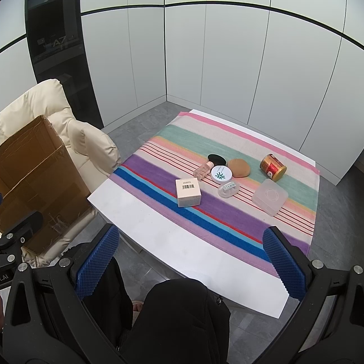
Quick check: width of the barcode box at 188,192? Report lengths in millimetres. Around 53 millimetres.
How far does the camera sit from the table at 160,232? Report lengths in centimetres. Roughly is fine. Around 36 centimetres.
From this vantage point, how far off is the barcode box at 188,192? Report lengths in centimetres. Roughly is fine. Around 38 centimetres.
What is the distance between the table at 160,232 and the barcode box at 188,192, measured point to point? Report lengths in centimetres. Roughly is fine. Around 11 centimetres.
